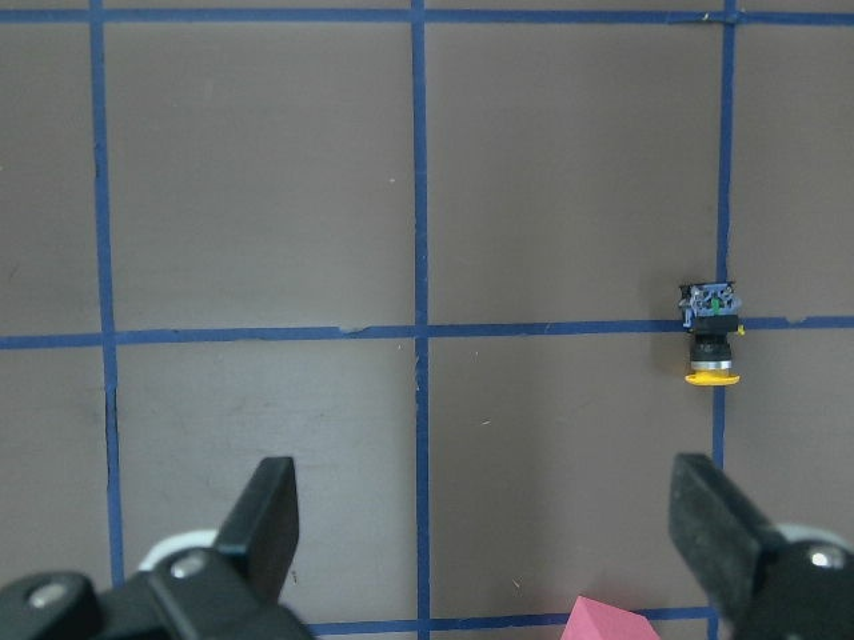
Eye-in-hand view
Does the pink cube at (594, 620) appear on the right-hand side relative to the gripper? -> Yes.
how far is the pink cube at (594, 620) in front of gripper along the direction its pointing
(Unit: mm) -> Roughly 268 mm.
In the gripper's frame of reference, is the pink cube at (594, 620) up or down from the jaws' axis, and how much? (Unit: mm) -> Down: 250 mm.
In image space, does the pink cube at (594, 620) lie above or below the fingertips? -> Below.
